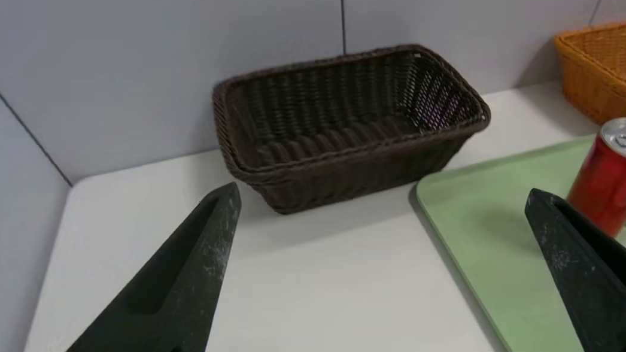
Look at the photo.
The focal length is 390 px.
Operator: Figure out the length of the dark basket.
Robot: It's 0.299 meters long.
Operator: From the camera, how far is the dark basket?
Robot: The dark basket sits about 0.566 meters away.
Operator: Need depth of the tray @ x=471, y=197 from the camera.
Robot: The camera is 0.477 meters from the tray @ x=471, y=197.
